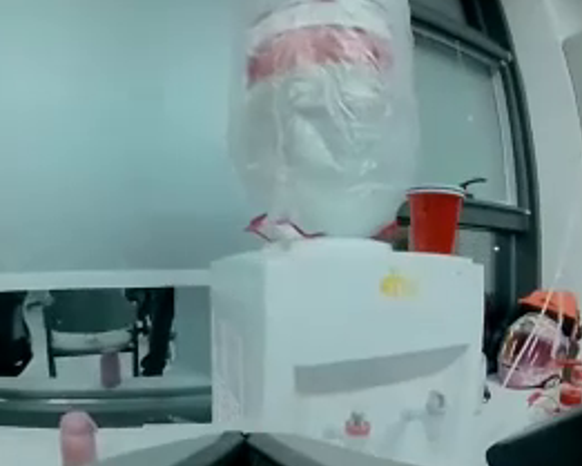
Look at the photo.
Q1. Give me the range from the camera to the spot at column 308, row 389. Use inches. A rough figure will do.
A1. 13 inches.

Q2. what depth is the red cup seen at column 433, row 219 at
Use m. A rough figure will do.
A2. About 0.42 metres from the camera.

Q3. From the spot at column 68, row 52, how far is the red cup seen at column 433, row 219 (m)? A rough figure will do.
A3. Close to 1.09 metres.

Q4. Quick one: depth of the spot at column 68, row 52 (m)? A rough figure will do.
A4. It's about 0.84 metres away.

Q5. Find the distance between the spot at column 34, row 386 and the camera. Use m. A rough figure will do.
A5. Somewhere near 0.79 metres.

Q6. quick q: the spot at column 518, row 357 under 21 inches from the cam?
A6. no

